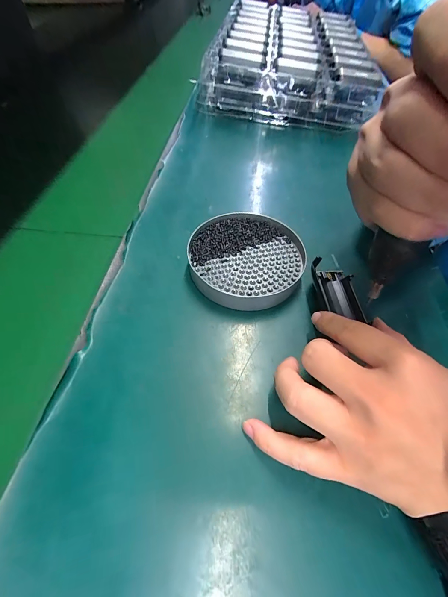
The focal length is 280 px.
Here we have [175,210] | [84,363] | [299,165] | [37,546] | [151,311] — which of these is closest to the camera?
[37,546]

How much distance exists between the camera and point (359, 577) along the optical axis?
0.150m

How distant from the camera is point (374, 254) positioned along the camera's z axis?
311 mm

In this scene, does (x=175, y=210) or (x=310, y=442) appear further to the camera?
(x=175, y=210)

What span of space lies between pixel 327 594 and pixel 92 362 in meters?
0.210

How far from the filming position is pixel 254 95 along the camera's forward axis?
0.442m

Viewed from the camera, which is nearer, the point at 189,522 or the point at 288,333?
the point at 189,522

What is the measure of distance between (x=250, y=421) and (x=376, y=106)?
1.698 ft

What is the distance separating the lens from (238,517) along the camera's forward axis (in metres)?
0.168

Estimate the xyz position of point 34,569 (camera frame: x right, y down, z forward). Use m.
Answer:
(-0.096, 0.140, 0.150)

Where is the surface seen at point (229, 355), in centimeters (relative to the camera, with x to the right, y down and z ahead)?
(0.6, 4.7, 23.1)

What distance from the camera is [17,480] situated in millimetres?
175

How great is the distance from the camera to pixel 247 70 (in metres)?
0.425

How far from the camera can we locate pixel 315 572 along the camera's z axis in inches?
5.94

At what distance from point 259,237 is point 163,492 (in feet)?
0.769

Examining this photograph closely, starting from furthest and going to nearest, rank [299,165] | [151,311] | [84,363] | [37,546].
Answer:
1. [299,165]
2. [151,311]
3. [84,363]
4. [37,546]

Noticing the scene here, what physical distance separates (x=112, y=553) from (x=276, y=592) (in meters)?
0.091

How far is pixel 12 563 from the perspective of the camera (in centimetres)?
15.2

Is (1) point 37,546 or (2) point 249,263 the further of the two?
(2) point 249,263

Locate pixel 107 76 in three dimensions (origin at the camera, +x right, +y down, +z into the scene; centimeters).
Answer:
(-41.0, -80.4, 108.0)

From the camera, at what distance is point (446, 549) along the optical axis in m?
0.128

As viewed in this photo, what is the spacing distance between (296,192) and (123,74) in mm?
1099

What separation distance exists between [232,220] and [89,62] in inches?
42.65
